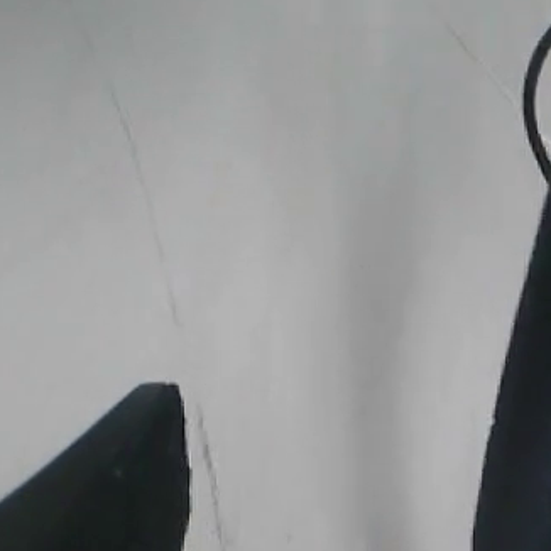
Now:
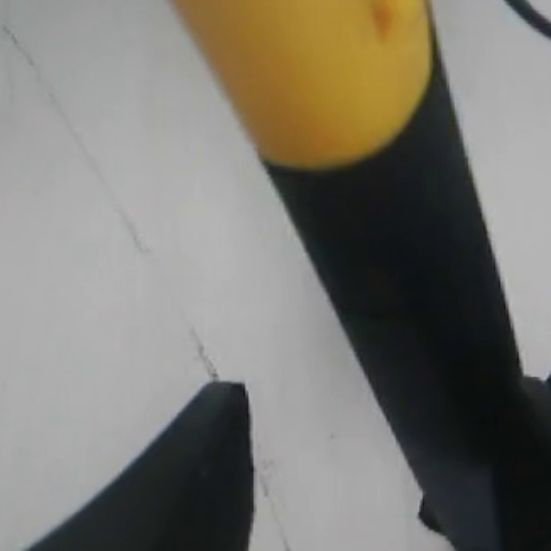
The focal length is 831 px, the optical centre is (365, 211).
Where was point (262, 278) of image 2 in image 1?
[258, 368]
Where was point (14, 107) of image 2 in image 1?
[109, 173]
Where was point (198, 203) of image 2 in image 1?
[223, 291]
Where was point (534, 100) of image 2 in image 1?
[506, 304]
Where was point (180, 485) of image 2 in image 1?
on the gripper
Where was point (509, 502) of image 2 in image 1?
on the gripper
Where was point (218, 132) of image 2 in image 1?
[251, 242]
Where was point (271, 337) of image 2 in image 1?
[253, 419]
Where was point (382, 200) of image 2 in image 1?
moved
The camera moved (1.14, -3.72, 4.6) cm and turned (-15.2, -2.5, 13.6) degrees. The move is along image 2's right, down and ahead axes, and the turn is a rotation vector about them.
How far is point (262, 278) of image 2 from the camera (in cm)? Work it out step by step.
Match in image 1: (258, 368)
Lens distortion: small
Without the rotation = (258, 368) rotated by (15.2, 2.5, -13.6) degrees = (309, 163)
Disparity in y = 163 - 278 = -115 px
Pixels from centre = 163 - 211 = -48 px
Depth = (focal length · move down - pixels from centre · move ahead) / disparity = (831 · (-3.72) - (-48) · 4.6) / (-115) = (-3091.32 - (-220.8)) / (-115) = -2870.52 / (-115) = 25.0 cm
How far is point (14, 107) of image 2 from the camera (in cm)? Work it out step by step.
Match in image 1: (109, 173)
Lens distortion: small
Without the rotation = (109, 173) rotated by (15.2, 2.5, -13.6) degrees = (111, 8)
Disparity in y = 8 - 107 = -99 px
Pixels from centre = 8 - 211 = -203 px
Depth = (focal length · move down - pixels from centre · move ahead) / disparity = (831 · (-3.72) - (-203) · 4.6) / (-99) = (-3091.32 - (-933.8)) / (-99) = -2157.52 / (-99) = 21.8 cm
